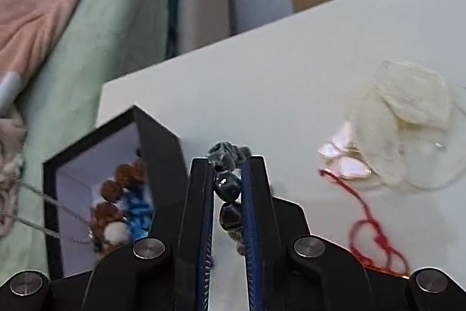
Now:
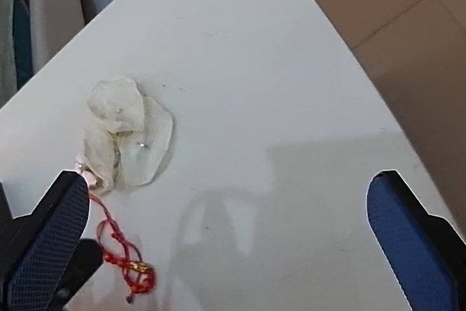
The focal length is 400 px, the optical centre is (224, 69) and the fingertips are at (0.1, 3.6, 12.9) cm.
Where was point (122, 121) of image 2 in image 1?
[419, 112]
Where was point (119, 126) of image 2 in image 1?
[416, 115]
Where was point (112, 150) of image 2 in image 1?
[396, 141]
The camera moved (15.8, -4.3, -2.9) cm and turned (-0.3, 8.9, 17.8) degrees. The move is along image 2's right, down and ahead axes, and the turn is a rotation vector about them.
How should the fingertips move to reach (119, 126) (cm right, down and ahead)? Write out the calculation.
Match in image 1: (416, 115)
Lens distortion: too large to triangulate
Depth by eye ≈ 26.5 cm
Right of the camera ≈ -7.2 cm
Down from the camera ≈ 3.9 cm
From the fingertips = (right, down, depth) − fingertips = (-7.2, 3.9, 26.5) − (0.1, 3.6, 12.9) = (-7.3, 0.3, 13.6) cm
If I closed now, would that point be between the fingertips? no
